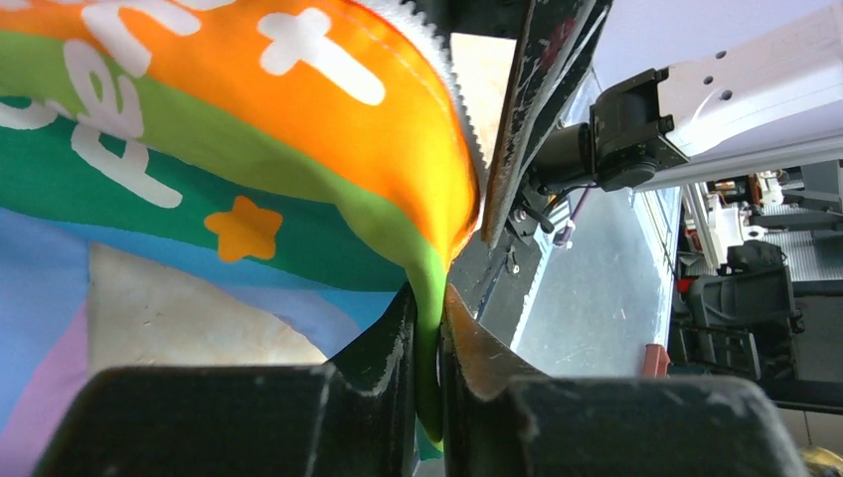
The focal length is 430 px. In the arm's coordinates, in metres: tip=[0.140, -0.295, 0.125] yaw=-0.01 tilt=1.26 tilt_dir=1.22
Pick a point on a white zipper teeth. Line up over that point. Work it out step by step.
White zipper teeth: pixel (442, 60)
Spot straight below the gripper: (315, 307)
Error right in the picture ≈ -0.039 m, after correcting for the viewing angle (in raw pixels, the point is right of the landing spot)
Error up in the picture ≈ 0.052 m
Picture right, in the arm's axes = (cos(yaw), sin(yaw)) = (cos(-0.01), sin(-0.01)) = (1.000, -0.010)
Picture up, in the arm's axes = (-sin(yaw), cos(yaw)) = (0.010, 1.000)
Move = error right · picture right + error up · picture up = -0.039 · (1.000, -0.010) + 0.052 · (0.010, 1.000) = (-0.038, 0.052) m
New position = tip + move = (0.140, -0.295) + (-0.038, 0.052) = (0.102, -0.243) m
Distance to move = √((-0.038)² + 0.052²) = 0.064 m
Already lined up (within 0.02 m)? 0.064 ≥ 0.02, so no
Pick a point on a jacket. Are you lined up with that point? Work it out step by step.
Jacket: pixel (298, 129)
Spot straight below the gripper: (315, 307)
Error right in the picture ≈ -0.066 m
Error up in the picture ≈ 0.027 m
Picture right, in the arm's axes = (cos(yaw), sin(yaw)) = (cos(-0.01), sin(-0.01)) = (1.000, -0.010)
Picture up, in the arm's axes = (-sin(yaw), cos(yaw)) = (0.010, 1.000)
Move = error right · picture right + error up · picture up = -0.066 · (1.000, -0.010) + 0.027 · (0.010, 1.000) = (-0.066, 0.028) m
New position = tip + move = (0.140, -0.295) + (-0.066, 0.028) = (0.074, -0.267) m
Distance to move = √((-0.066)² + 0.028²) = 0.072 m
Lined up (within 0.02 m)? 0.072 ≥ 0.02, so no
